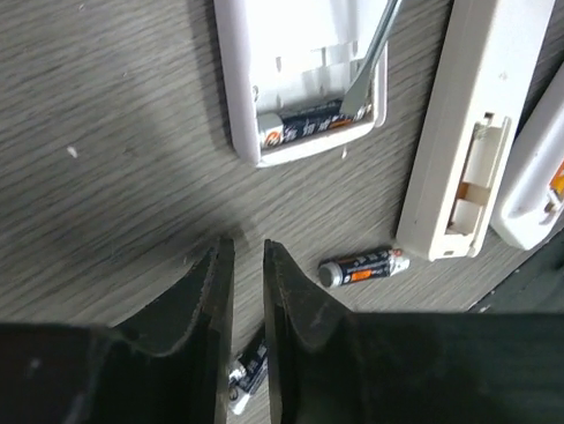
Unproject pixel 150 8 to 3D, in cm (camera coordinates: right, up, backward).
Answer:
(-3.5, 5.3, -11.5)

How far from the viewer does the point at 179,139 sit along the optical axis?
131 millimetres

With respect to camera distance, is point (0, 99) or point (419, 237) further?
point (419, 237)

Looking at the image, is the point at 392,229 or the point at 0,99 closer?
the point at 0,99

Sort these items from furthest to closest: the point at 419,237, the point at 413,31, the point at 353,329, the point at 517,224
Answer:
the point at 517,224, the point at 419,237, the point at 413,31, the point at 353,329

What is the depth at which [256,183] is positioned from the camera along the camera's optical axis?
15.2 cm

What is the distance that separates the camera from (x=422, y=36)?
171 millimetres

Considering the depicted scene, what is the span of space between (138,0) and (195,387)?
101 mm

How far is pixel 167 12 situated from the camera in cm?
11.8

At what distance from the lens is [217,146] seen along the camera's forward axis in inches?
5.48

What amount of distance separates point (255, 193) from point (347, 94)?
4.4 cm

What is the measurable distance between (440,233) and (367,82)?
0.079 metres

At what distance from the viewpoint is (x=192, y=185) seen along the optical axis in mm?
139

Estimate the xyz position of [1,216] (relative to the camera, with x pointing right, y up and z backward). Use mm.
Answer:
(-72, -1, -112)

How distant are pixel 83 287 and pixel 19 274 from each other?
0.018 meters

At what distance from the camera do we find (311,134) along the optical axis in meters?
0.147

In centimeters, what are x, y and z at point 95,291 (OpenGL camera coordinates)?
(-5.6, -2.4, -13.3)

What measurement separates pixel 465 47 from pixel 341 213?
76 millimetres

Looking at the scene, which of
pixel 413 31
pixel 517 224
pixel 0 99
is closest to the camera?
pixel 0 99

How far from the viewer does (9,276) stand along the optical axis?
4.63 inches

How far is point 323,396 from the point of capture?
4.5cm

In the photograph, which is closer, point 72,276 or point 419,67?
point 72,276

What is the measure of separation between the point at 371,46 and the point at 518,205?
131mm
